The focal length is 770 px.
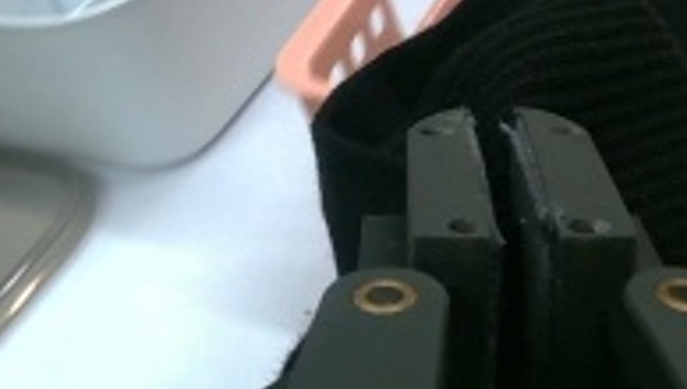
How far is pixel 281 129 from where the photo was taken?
330 millimetres

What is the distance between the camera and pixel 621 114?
11.8 centimetres

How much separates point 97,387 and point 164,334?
2.5cm

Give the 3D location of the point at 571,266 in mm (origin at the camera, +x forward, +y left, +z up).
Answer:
(75, -23, -7)

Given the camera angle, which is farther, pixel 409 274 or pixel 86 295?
pixel 86 295

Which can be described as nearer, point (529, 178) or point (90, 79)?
point (529, 178)

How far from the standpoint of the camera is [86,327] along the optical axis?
0.278 meters

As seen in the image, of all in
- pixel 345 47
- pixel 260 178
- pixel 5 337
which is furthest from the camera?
pixel 260 178

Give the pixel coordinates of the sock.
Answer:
[603,93]

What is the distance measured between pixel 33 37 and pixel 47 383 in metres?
0.118

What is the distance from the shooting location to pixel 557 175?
8.6 centimetres

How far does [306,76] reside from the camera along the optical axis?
0.671 feet

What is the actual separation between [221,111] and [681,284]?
0.894ft

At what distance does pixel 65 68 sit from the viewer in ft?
0.952

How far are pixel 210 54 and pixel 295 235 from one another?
0.084m

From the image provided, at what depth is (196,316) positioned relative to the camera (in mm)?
267

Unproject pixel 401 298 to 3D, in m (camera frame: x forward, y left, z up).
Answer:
(0.073, -0.006, -0.010)

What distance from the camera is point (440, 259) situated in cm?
7.8
